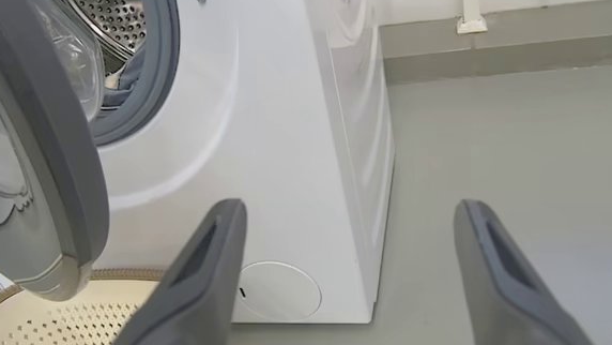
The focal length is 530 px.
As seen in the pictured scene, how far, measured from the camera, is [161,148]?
0.561m

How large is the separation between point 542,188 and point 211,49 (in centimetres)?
56.2

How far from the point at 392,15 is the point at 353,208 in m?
0.723

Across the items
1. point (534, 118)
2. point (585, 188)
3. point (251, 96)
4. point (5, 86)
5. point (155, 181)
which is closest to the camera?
point (5, 86)

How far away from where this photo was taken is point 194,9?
18.23 inches

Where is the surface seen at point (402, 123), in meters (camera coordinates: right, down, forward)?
(0.194, -0.097, 1.026)

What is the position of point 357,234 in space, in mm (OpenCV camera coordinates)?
(58, 67, 578)

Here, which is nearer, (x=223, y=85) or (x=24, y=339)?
(x=223, y=85)

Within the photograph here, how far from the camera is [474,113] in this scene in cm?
101.6

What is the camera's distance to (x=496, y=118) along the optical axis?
3.231 feet

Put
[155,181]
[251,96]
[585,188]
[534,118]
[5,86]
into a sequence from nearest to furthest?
[5,86], [251,96], [155,181], [585,188], [534,118]

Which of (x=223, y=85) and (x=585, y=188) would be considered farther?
(x=585, y=188)

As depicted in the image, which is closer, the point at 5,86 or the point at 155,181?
the point at 5,86

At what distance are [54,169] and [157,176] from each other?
270 millimetres

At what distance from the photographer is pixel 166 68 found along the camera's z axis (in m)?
0.503

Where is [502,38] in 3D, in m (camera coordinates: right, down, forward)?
(0.421, -0.287, 1.073)

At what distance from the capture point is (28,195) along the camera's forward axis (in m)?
0.375

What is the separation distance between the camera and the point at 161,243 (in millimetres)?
619

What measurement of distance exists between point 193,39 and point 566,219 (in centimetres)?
55.7

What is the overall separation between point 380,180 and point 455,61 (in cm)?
46.8

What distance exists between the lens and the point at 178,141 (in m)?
0.551

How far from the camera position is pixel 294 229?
56.5 centimetres

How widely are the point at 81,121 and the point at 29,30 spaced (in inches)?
2.34
